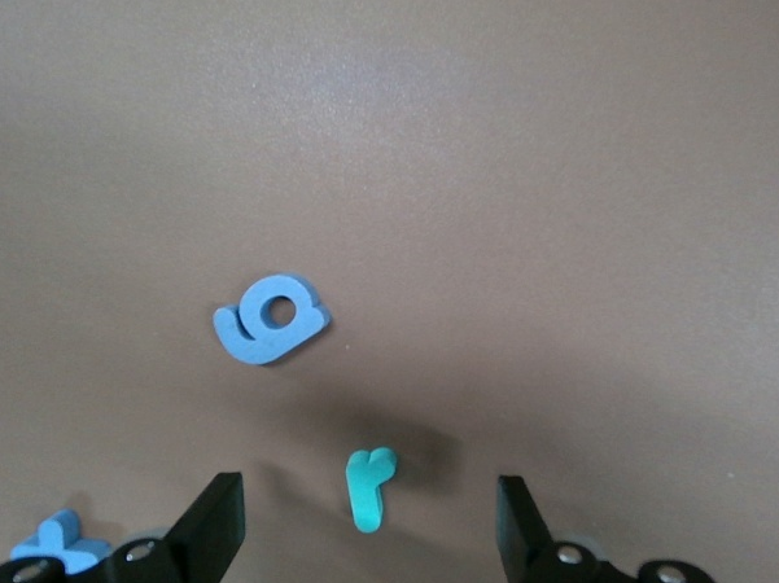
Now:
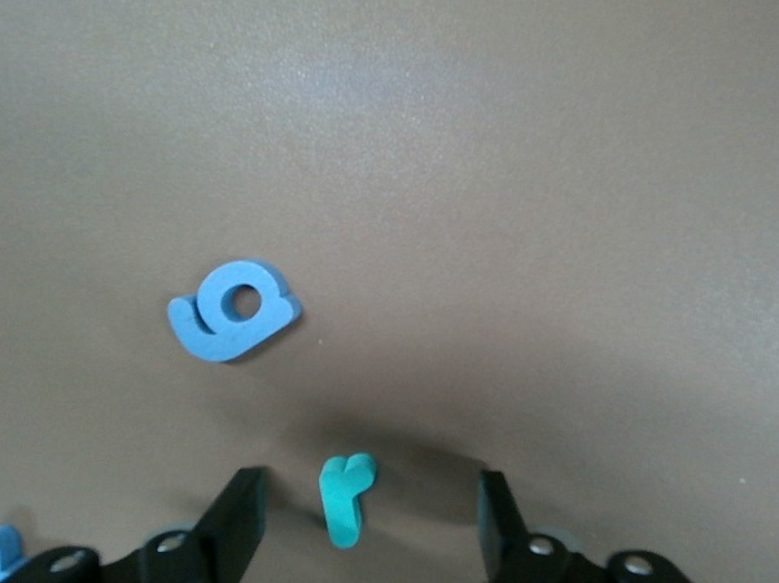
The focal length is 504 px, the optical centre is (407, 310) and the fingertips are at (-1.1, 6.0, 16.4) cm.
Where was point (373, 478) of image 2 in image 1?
[393, 469]
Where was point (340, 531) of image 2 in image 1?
[364, 517]
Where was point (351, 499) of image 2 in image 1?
[374, 488]
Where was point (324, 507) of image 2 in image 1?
[350, 495]
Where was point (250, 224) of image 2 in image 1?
[286, 242]
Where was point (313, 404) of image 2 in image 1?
[340, 403]
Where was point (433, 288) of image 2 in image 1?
[448, 299]
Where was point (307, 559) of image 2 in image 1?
[334, 542]
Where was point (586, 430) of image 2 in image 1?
[587, 428]
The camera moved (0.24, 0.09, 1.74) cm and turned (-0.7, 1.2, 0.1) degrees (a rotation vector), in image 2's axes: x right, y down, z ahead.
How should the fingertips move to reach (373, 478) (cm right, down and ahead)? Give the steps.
Match in image 1: (393, 469)
Lens distortion: small
Without the rotation = (393, 469) rotated by (0.7, -1.2, -0.1) degrees = (383, 462)
Disparity in y = 462 − 478 = -16 px
Pixels from centre = 462 − 310 = 152 px
Depth = (focal length × move down − pixels from centre × move ahead) / disparity = (504 × 0.09 − 152 × 1.74) / (-16) = (45.36 − 264.48) / (-16) = -219.12 / (-16) = 13.7 cm
Right of the camera = (x − centre x) × depth / focal length = (373 − 407) × 13.7 / 504 = -0.9 cm
Down from the camera = (y − centre y) × depth / focal length = (478 − 310) × 13.7 / 504 = 4.6 cm
Offset = (right, down, depth) − fingertips = (-0.9, 4.6, 13.7) − (-1.1, 6.0, 16.4) = (0.2, -1.4, -2.7) cm
If I closed now, would that point be between the fingertips? maybe
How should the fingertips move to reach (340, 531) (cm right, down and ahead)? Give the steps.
Match in image 1: (364, 517)
Lens distortion: small
Without the rotation = (364, 517) rotated by (0.7, -1.2, -0.1) degrees = (354, 510)
Disparity in y = 510 − 531 = -21 px
Pixels from centre = 510 − 310 = 200 px
Depth = (focal length × move down − pixels from centre × move ahead) / disparity = (504 × 0.09 − 200 × 1.74) / (-21) = (45.36 − 348) / (-21) = -302.64 / (-21) = 14.4 cm
Right of the camera = (x − centre x) × depth / focal length = (340 − 407) × 14.4 / 504 = -1.9 cm
Down from the camera = (y − centre y) × depth / focal length = (531 − 310) × 14.4 / 504 = 6.3 cm
Offset = (right, down, depth) − fingertips = (-1.9, 6.3, 14.4) − (-1.1, 6.0, 16.4) = (-0.8, 0.3, -2.0) cm
If I closed now, would that point be between the fingertips? yes
